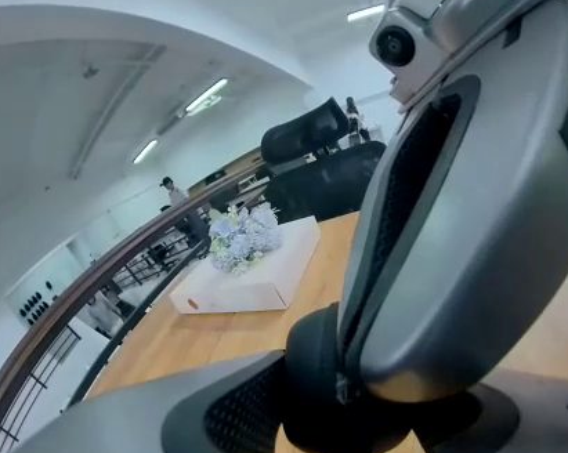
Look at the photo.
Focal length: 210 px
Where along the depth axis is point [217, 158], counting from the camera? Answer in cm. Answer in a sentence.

The distance between the lens and point [217, 158] is 543.6 centimeters.

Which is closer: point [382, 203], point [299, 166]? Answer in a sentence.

Comparing point [382, 203] with point [299, 166], the nearer to the camera is point [382, 203].

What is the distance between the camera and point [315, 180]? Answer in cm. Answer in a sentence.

Measured from the camera, point [315, 180] is 78.9 centimeters away.

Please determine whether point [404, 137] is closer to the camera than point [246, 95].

yes

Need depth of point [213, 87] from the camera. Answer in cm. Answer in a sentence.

Measured from the camera, point [213, 87] is 418.7 centimeters away.

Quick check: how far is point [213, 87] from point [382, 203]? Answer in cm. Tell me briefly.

Straight-line distance, point [213, 87] to point [382, 203]: 529.9 centimeters.

